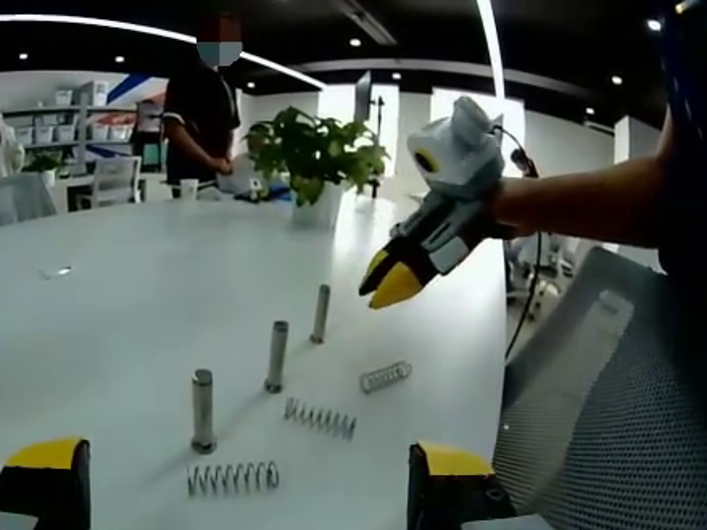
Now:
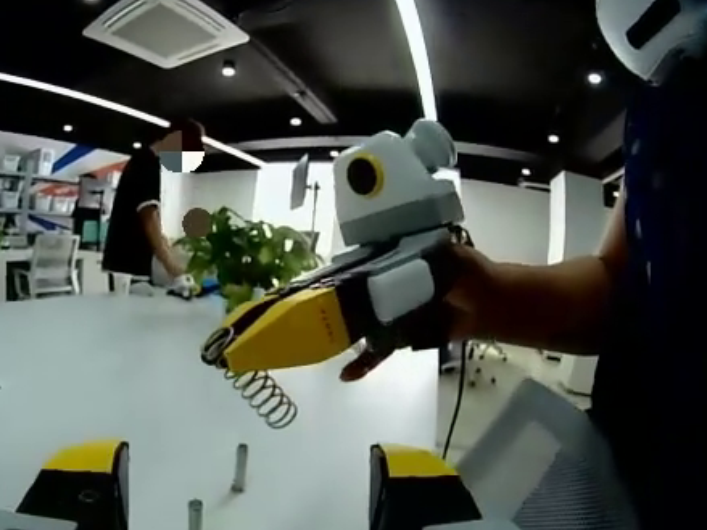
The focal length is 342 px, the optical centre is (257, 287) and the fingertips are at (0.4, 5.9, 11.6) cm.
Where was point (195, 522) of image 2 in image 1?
[278, 352]
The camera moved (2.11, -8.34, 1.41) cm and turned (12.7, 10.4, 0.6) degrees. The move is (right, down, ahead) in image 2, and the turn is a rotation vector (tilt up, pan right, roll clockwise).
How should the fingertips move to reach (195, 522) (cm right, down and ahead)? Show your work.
In image 1: (278, 352)
Lens distortion: too large to triangulate
Estimated depth: about 21.7 cm
Right of the camera: about -4.8 cm
Down from the camera: about 18.2 cm
From the fingertips = (right, down, depth) - fingertips = (-4.8, 18.2, 21.7) - (0.4, 5.9, 11.6) = (-5.2, 12.3, 10.1) cm
Would the fingertips close on that exact spot? no
